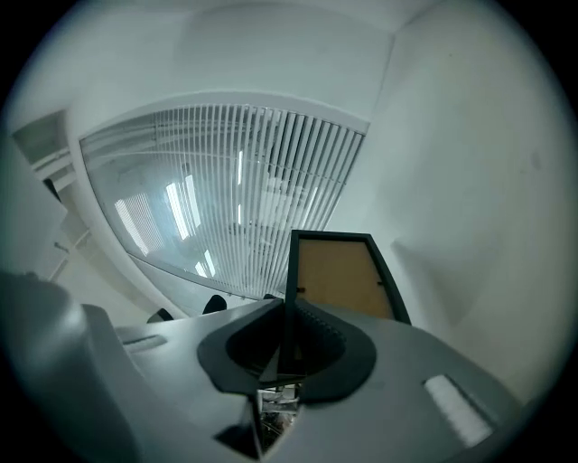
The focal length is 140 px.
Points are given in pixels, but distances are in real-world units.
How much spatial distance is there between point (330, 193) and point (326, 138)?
16.1cm

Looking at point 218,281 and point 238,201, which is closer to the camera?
point 238,201

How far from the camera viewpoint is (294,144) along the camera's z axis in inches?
13.38

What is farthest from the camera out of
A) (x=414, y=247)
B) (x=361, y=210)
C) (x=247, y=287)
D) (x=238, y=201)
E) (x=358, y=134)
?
(x=247, y=287)

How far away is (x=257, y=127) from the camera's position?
32.1 cm

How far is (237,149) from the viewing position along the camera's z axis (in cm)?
36.3

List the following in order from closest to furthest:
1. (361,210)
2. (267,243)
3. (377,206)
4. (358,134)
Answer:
1. (377,206)
2. (361,210)
3. (358,134)
4. (267,243)

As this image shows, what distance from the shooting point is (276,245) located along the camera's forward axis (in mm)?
587

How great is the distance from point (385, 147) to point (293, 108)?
24.6cm

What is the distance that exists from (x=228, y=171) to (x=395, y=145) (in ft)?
1.47

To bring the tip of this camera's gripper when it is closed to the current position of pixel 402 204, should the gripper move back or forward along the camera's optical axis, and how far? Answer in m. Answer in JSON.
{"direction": "forward", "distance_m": 0.048}

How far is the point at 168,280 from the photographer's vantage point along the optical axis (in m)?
1.01

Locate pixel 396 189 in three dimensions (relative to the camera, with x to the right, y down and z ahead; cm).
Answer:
(16.2, -6.1, 16.8)

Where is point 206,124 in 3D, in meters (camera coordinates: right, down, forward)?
(-0.251, -0.324, 0.315)

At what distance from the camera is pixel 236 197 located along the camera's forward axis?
18.19 inches

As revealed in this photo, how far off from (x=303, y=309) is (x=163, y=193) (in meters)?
0.70

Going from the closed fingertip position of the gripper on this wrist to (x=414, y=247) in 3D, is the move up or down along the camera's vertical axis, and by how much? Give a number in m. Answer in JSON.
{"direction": "up", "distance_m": 0.033}

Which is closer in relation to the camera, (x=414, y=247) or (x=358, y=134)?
(x=414, y=247)

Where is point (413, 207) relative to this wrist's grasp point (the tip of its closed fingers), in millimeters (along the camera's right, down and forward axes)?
(163, -82, 28)

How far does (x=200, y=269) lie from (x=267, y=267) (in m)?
0.48

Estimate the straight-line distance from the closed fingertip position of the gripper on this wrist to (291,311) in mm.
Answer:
21

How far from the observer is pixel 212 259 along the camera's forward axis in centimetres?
70.1

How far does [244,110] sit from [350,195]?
0.37 meters

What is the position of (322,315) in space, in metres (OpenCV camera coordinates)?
(0.023, 0.056, 0.080)

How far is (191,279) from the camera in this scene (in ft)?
2.99

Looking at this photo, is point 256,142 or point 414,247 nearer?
point 414,247

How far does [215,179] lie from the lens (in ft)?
1.39
